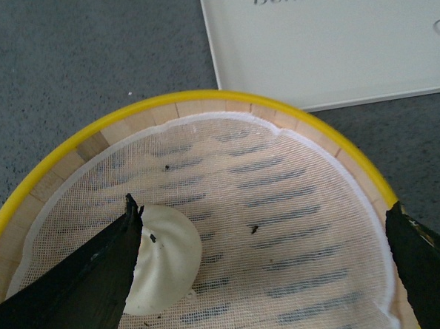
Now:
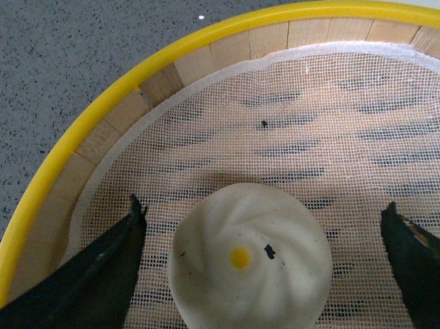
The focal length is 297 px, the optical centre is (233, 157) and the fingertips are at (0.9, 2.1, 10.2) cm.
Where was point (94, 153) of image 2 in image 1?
[43, 194]
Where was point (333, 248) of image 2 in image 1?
[210, 243]
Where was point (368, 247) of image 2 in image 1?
[232, 240]
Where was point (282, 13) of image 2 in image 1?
[169, 98]
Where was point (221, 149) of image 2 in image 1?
[137, 186]
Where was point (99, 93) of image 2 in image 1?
[47, 153]
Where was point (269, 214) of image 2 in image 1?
[160, 219]
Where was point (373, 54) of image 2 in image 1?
[233, 119]
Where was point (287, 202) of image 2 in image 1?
[170, 212]
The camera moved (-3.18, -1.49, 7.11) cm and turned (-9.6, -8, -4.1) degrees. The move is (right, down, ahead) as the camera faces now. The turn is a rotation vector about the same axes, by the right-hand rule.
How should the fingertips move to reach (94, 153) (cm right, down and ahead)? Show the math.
Match in image 1: (43, 194)
Lens distortion: small
Without the rotation = (43, 194) rotated by (9.6, 8, 4.1) degrees = (97, 132)
Parallax in y = 132 - 153 = -21 px
Pixels from centre = 132 - 157 = -25 px
Depth = (focal length × move down - pixels from centre × move ahead) / parallax = (297 × (-1.49) - (-25) × 7.11) / (-21) = (-442.53 - (-177.75)) / (-21) = -264.78 / (-21) = 12.6 cm
Right of the camera = (x - centre x) × depth / focal length = (94 - 233) × 12.6 / 297 = -5.9 cm
Down from the camera = (y - centre y) × depth / focal length = (153 - 157) × 12.6 / 297 = -0.2 cm
Offset = (right, down, depth) - fingertips = (-5.9, -0.2, 12.6) - (0.9, 2.1, 10.2) = (-6.8, -2.3, 2.4) cm
Between the fingers? no
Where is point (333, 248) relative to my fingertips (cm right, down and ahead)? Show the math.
Match in image 1: (210, 243)
Lens distortion: small
Without the rotation = (210, 243) rotated by (9.6, 8, 4.1) degrees = (248, 191)
Parallax in x = 248 - 333 = -85 px
Pixels from centre = 248 - 233 = 15 px
Depth = (focal length × move right - pixels from centre × move ahead) / parallax = (297 × (-3.18) - 15 × 7.11) / (-85) = (-944.46 - 106.65) / (-85) = -1051.11 / (-85) = 12.4 cm
Right of the camera = (x - centre x) × depth / focal length = (333 - 233) × 12.4 / 297 = 4.2 cm
Down from the camera = (y - centre y) × depth / focal length = (248 - 157) × 12.4 / 297 = 3.8 cm
Offset = (right, down, depth) - fingertips = (4.2, 3.8, 12.4) - (0.9, 2.1, 10.2) = (3.3, 1.7, 2.2) cm
Between the fingers? no
